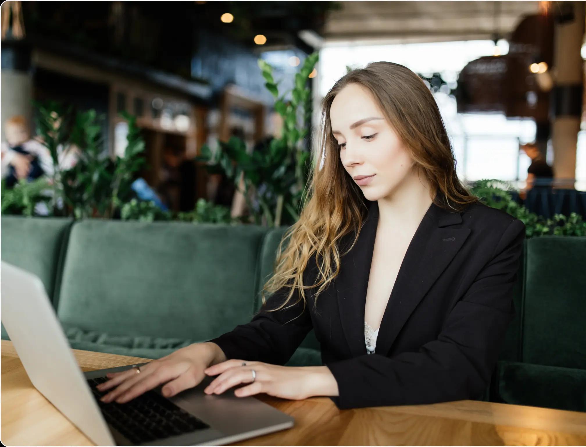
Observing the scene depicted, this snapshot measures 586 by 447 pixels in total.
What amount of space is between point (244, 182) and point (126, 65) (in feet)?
20.7

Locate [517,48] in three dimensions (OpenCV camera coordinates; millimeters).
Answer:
(2297, -1788, 5449)

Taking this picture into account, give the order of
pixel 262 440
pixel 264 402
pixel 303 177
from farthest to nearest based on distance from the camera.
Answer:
pixel 303 177 → pixel 264 402 → pixel 262 440

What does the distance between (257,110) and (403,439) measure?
1175 centimetres

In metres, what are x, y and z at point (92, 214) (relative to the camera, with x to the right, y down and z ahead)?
(-1.03, -0.04, 2.74)

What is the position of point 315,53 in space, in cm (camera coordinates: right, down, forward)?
(9, -69, 217)

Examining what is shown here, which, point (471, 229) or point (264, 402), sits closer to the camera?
point (264, 402)

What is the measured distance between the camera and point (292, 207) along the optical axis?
233 centimetres

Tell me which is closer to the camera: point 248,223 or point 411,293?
point 411,293

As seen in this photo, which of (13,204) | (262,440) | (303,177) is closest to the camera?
(262,440)

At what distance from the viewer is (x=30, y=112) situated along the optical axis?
6523 millimetres

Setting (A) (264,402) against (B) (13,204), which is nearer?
(A) (264,402)

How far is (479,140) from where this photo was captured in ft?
32.8

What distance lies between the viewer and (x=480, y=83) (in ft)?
18.1

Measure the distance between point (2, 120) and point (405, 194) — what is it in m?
6.00

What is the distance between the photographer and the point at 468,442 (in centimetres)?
74

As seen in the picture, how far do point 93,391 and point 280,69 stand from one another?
32.7 feet

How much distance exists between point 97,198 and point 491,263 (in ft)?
6.71

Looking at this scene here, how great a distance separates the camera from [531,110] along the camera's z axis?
5969 millimetres

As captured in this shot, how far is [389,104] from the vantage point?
1175mm

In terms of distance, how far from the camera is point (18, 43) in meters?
6.14

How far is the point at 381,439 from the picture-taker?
742 mm

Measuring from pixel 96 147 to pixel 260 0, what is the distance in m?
4.87
